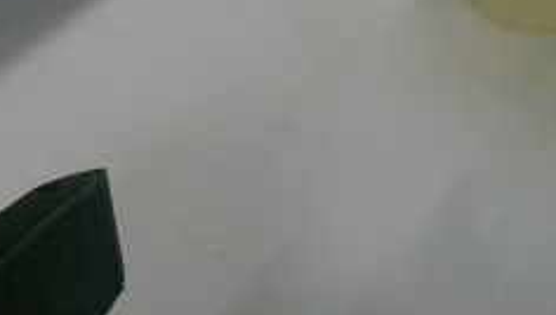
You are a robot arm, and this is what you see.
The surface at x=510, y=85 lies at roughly 16.2 centimetres from the camera.
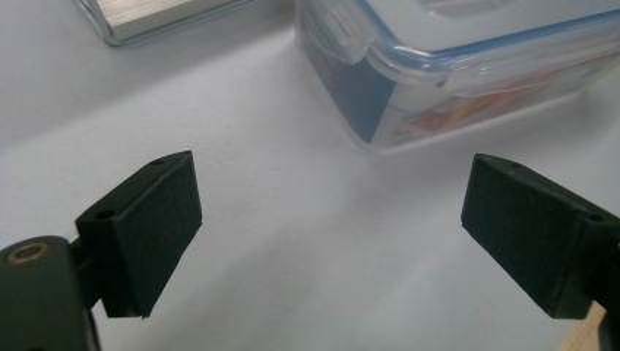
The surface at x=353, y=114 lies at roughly 16.5 centimetres from the camera.
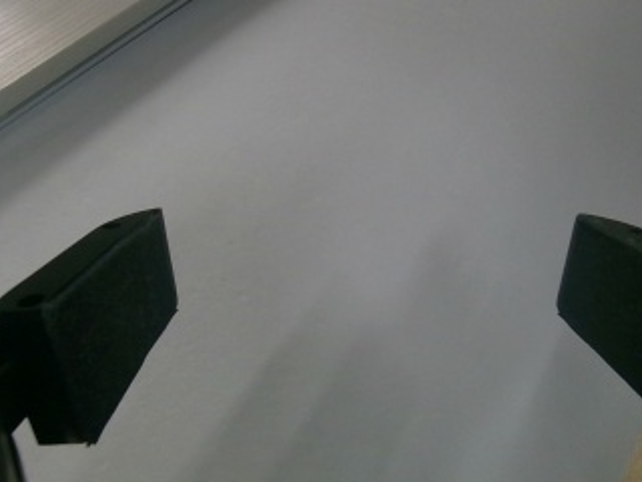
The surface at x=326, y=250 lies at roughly 15.9 centimetres from the camera.
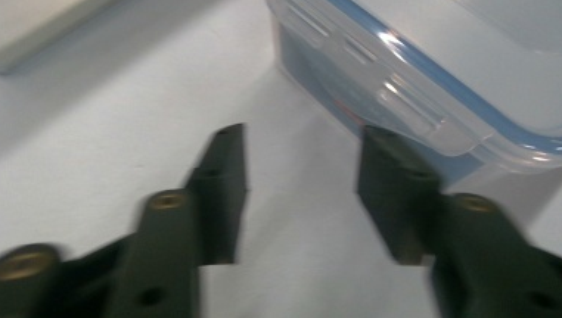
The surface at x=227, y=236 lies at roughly 8.5 centimetres from the camera.
